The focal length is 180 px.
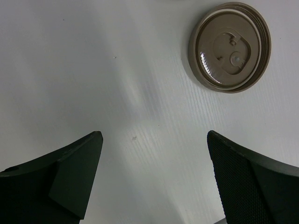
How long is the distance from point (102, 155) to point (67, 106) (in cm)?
7.7

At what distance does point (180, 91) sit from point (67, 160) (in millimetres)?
186

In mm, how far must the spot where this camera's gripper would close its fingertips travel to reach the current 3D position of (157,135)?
105

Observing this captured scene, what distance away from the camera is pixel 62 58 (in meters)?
0.212

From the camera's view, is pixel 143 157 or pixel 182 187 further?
pixel 182 187

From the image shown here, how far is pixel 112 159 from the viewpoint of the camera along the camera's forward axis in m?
0.245

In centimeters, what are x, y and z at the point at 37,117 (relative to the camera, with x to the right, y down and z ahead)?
(-13.7, 0.6, 21.7)

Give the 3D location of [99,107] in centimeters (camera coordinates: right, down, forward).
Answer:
(-6.6, -0.6, 23.0)

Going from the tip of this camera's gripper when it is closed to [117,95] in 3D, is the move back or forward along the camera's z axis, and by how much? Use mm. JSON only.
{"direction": "forward", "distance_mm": 84}

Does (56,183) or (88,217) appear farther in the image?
(88,217)

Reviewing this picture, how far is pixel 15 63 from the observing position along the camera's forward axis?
203mm

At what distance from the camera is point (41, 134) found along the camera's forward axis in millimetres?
221

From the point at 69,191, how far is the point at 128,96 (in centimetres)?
15.5

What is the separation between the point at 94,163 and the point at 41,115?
0.130m

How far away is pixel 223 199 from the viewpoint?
0.378ft

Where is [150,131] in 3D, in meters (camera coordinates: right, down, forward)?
(-0.002, 0.027, 0.250)

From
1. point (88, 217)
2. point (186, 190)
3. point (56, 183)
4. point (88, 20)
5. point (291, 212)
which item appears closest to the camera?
point (291, 212)

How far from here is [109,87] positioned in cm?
22.9

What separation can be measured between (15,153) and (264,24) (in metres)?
0.359

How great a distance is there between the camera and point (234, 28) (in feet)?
0.804

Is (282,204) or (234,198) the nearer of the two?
(282,204)

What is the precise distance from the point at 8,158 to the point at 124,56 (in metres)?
0.187

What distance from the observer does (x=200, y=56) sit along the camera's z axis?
240 mm

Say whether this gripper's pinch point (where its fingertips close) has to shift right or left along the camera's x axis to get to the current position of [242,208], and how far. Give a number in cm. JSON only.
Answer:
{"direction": "right", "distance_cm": 4.4}

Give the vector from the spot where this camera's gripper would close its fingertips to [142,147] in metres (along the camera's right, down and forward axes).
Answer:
(-0.014, 0.030, 0.103)

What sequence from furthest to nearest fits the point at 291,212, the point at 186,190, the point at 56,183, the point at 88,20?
the point at 186,190 → the point at 88,20 → the point at 56,183 → the point at 291,212

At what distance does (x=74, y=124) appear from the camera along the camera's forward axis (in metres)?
0.227
